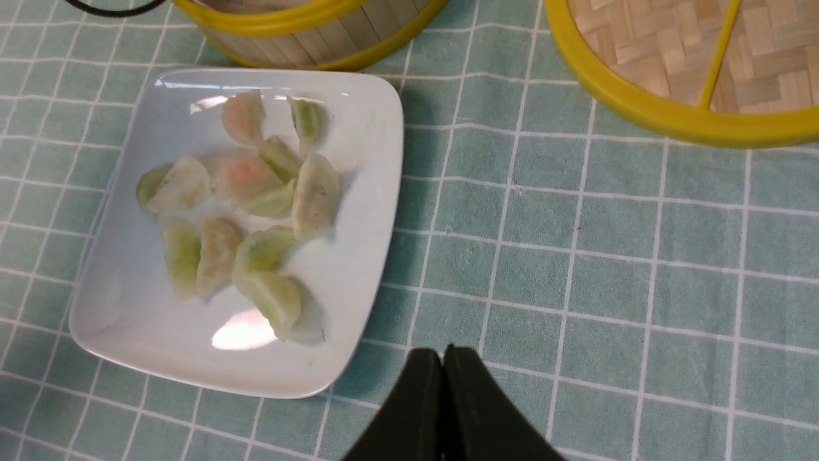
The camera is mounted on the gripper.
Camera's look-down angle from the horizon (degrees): 66°
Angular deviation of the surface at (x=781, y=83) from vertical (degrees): 77°
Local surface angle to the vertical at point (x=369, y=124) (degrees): 63°
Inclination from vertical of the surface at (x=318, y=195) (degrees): 43°
